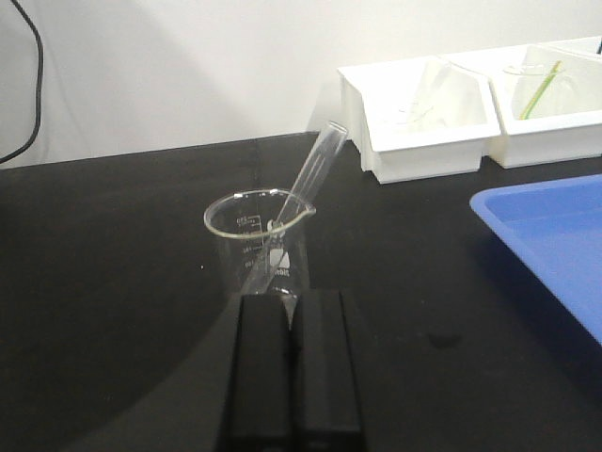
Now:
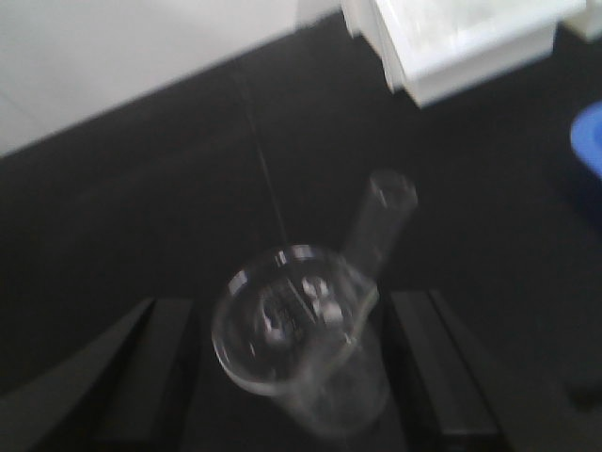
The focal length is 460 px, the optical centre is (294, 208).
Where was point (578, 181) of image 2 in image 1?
[473, 233]
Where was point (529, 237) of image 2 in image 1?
[431, 255]
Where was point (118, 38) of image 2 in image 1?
[175, 96]
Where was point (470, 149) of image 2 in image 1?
[407, 208]
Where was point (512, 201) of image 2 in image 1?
[426, 237]
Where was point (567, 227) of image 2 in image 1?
[458, 254]
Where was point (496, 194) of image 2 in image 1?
[417, 232]
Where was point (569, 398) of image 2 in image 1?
[430, 334]
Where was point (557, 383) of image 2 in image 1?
[424, 326]
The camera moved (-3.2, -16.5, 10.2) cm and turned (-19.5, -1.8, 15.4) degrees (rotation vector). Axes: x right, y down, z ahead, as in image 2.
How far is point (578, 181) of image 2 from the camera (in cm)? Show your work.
Match in image 1: (473, 233)
Lens distortion: small
With the camera's turn undone = (473, 233) rotated by (19.5, 1.8, -15.4) degrees = (479, 18)
Disparity in y = 18 - 181 = -163 px
Pixels from centre = 18 - 208 = -190 px
Depth = (focal length * move down - pixels from centre * move ahead) / disparity = (460 * (-16.5) - (-190) * 10.2) / (-163) = (-7590 - (-1938)) / (-163) = -5652 / (-163) = 34.7 cm
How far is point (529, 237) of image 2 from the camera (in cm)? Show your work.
Match in image 1: (431, 255)
Lens distortion: small
With the camera's turn undone = (431, 255) rotated by (19.5, 1.8, -15.4) degrees = (439, 55)
Disparity in y = 55 - 237 = -182 px
Pixels from centre = 55 - 208 = -153 px
Depth = (focal length * move down - pixels from centre * move ahead) / disparity = (460 * (-16.5) - (-153) * 10.2) / (-182) = (-7590 - (-1560.6)) / (-182) = -6029.4 / (-182) = 33.1 cm
